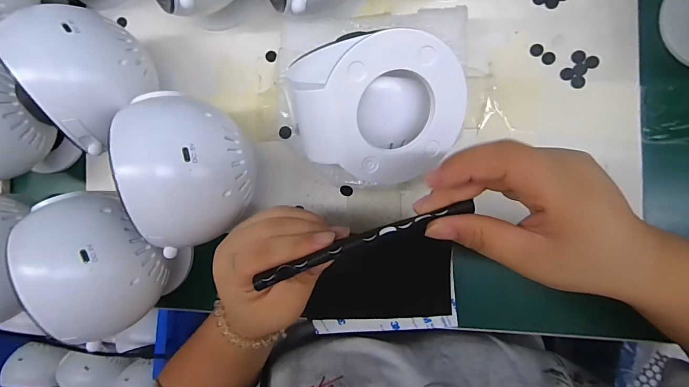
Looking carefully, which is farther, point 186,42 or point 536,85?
point 186,42

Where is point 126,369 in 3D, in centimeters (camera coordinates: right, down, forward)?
(-37.6, 30.5, 63.2)

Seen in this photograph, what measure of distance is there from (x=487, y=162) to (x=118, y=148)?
212 mm

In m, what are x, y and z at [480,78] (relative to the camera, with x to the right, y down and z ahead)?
(0.112, -0.095, 0.302)

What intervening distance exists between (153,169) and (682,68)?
1.303 feet

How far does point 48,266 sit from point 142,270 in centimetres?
5.3

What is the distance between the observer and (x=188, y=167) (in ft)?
0.74

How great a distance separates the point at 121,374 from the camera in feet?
2.06

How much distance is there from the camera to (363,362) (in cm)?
29.3

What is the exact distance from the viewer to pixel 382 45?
18.9cm

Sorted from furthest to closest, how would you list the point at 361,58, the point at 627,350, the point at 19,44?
1. the point at 627,350
2. the point at 19,44
3. the point at 361,58

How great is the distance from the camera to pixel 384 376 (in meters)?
0.28

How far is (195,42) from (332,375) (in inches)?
12.71

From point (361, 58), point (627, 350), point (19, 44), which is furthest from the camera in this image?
point (627, 350)

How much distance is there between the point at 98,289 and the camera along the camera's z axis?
0.24 metres

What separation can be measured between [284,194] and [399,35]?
18.4 centimetres

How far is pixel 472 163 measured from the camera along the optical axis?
163mm

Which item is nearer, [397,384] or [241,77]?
[397,384]

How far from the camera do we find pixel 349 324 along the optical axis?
0.32m

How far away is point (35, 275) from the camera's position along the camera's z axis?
0.763 ft

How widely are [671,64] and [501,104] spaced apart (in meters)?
0.13

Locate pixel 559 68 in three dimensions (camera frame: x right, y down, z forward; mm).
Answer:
(175, -102, 298)

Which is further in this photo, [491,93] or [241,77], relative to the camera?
[241,77]
